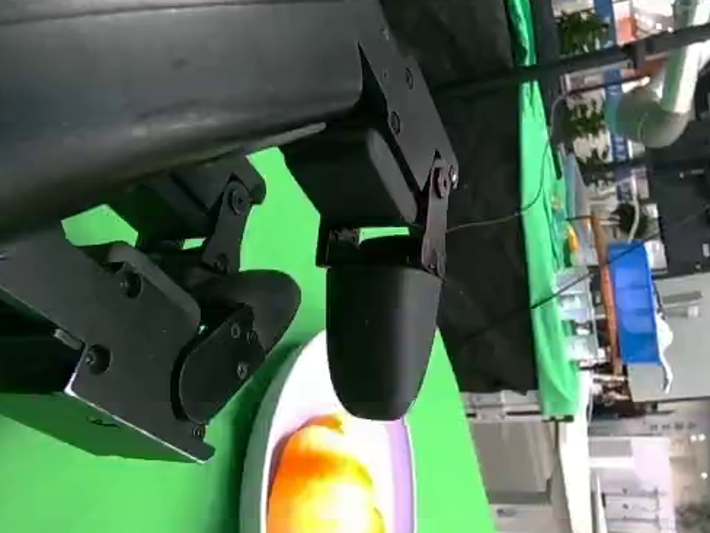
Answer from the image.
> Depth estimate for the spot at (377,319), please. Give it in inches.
5.9 in
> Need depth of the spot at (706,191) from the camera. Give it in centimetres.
224.7 cm
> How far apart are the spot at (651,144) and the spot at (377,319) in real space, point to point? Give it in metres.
1.653 m
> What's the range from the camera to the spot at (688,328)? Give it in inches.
58.5 in
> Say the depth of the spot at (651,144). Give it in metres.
1.546 m
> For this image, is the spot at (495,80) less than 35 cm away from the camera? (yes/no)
no
